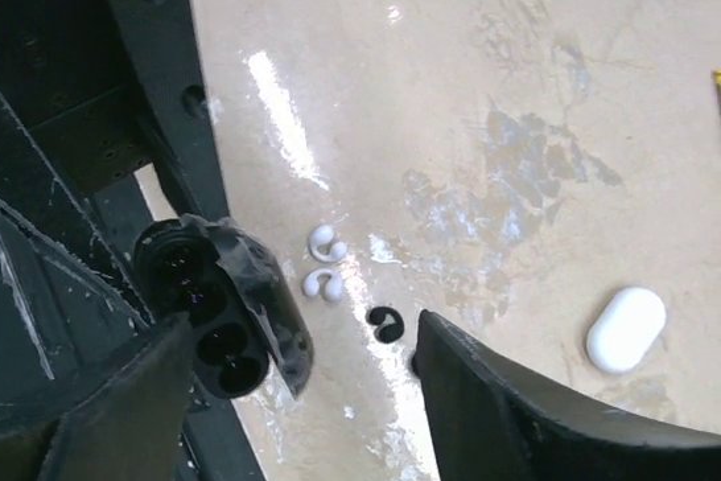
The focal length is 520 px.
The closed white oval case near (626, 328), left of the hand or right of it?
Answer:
right
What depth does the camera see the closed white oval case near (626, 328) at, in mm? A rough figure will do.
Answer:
364
